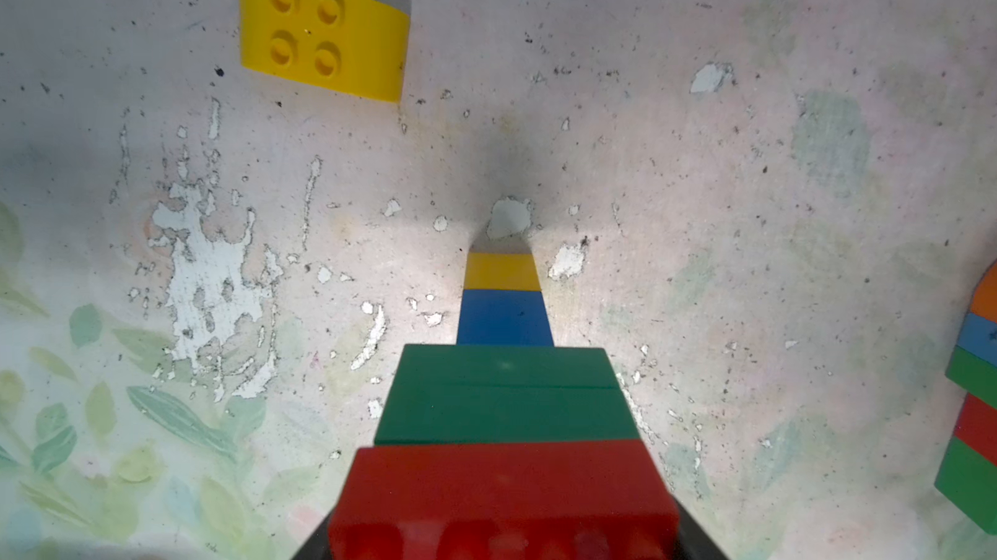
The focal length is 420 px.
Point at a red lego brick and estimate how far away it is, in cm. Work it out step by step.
Pixel: (516, 536)
Opposite edges: (329, 536), (674, 536)
Size in the image = 674 - 329 = 345 px
Physical size: about 5.5 cm
Distance = focal length * physical size / size in the image = 420 * 5.5 / 345 = 6.7 cm
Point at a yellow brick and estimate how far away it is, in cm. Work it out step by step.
Pixel: (318, 36)
Opposite edges: (240, 15), (404, 58)
Size in the image = sqrt((404 - 240)^2 + (58 - 15)^2) = 170 px
Physical size: about 6.2 cm
Distance = focal length * physical size / size in the image = 420 * 6.2 / 170 = 15.3 cm
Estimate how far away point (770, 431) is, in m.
0.242
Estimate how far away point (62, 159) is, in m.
0.192
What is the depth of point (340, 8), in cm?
15.1
